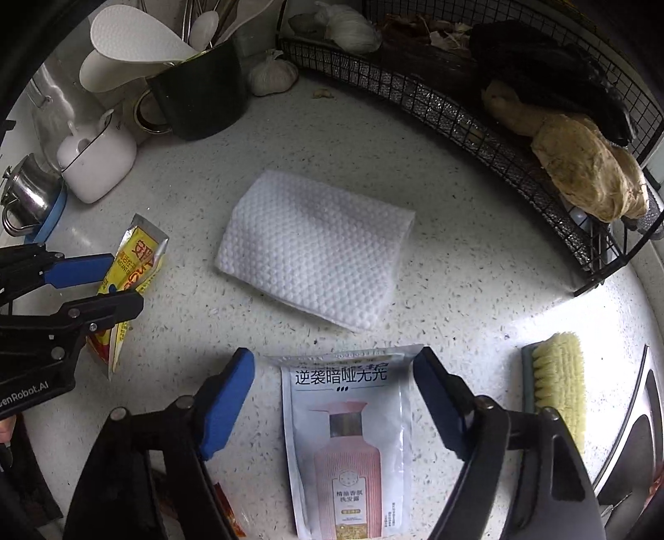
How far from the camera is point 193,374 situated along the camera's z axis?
113mm

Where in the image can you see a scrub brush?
[556, 382]

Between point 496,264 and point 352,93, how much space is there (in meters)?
0.209

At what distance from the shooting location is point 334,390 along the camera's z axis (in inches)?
4.33

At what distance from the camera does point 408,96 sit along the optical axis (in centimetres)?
15.2

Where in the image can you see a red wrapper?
(228, 515)

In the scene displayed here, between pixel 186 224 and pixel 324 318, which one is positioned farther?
pixel 186 224

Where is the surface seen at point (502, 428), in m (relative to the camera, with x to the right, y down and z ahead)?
(0.050, 0.043, 0.054)

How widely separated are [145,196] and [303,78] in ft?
0.701

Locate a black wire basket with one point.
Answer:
(477,125)

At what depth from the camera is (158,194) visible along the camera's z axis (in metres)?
0.164

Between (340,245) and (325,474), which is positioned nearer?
(325,474)

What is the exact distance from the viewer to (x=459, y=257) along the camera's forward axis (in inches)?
5.23

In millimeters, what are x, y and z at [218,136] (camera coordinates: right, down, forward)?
(-105, -133, 186)

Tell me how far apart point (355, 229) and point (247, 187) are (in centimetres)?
8.3

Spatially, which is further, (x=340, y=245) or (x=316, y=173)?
(x=316, y=173)

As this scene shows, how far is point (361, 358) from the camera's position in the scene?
0.374 feet

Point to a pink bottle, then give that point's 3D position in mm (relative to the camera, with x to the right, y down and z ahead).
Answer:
[345,436], at (5, 70, 102)

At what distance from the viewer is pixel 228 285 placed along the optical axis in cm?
13.1

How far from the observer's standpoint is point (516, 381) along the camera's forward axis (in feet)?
0.346

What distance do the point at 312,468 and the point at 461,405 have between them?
0.074 m

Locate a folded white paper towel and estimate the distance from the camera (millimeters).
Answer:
[316, 254], 127 millimeters
